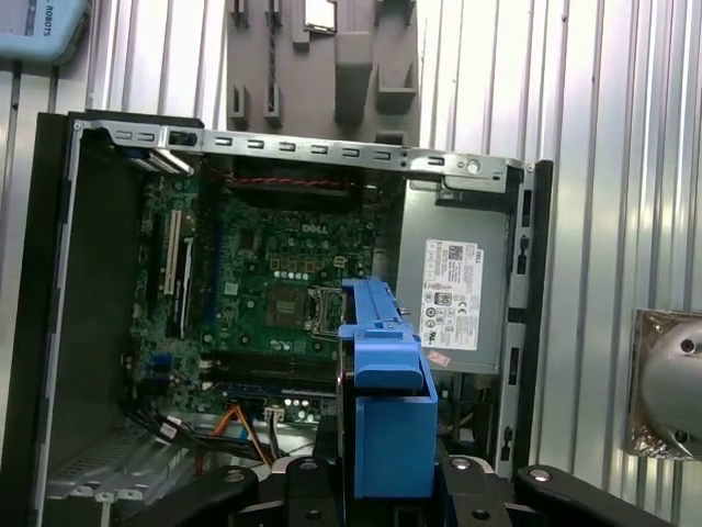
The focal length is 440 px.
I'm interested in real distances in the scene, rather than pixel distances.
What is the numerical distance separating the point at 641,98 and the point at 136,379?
63.2 centimetres

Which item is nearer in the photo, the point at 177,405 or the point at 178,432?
the point at 178,432

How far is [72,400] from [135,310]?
12.9cm

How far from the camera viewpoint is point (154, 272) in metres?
0.45

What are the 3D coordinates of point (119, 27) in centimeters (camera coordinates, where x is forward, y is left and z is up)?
(47.5, 25.3, 26.5)

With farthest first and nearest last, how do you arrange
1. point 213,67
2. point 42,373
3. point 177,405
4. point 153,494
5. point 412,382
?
point 213,67 → point 177,405 → point 153,494 → point 42,373 → point 412,382

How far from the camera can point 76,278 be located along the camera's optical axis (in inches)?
12.47

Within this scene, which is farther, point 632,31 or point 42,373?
point 632,31

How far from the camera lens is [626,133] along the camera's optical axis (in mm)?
488

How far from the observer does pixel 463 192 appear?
1.014ft

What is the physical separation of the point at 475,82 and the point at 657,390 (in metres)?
0.38

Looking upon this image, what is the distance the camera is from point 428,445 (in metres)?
0.11

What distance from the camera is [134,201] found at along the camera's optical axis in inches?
16.90

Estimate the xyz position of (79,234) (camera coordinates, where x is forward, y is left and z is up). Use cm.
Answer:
(31.5, 19.6, 2.5)

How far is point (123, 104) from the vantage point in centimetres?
47.4

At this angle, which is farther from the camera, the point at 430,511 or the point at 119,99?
the point at 119,99

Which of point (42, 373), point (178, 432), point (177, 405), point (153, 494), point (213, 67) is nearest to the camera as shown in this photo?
point (42, 373)

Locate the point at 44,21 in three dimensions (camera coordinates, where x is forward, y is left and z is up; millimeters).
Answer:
(436, 307, 250)

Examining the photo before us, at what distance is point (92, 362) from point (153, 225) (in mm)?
151

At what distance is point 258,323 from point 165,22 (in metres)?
0.35

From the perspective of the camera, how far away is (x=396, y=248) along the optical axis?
13.33 inches

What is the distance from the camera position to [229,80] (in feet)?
1.53

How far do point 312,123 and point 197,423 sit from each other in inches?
13.26
